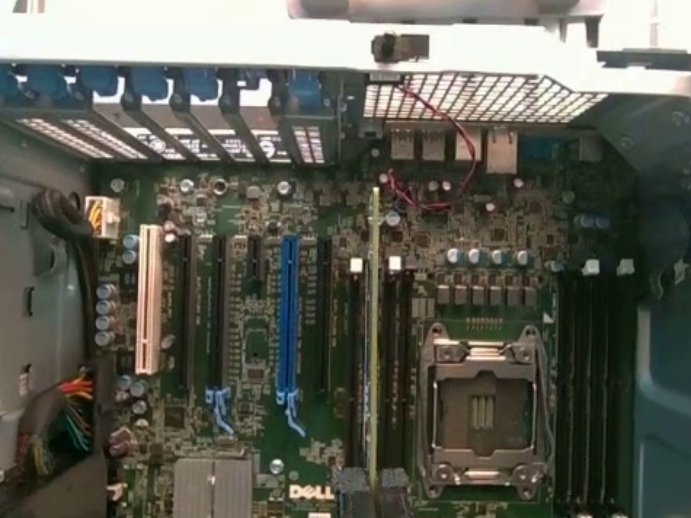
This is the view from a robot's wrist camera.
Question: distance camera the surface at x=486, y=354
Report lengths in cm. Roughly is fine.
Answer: 34 centimetres

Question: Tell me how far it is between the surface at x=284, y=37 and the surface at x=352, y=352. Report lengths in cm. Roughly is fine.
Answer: 20 centimetres

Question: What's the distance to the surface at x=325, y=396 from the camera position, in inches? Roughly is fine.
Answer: 13 inches

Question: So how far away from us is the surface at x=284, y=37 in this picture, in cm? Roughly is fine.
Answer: 20 centimetres

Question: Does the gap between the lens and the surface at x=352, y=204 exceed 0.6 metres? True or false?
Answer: False

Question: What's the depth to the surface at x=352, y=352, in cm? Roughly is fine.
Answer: 34 centimetres

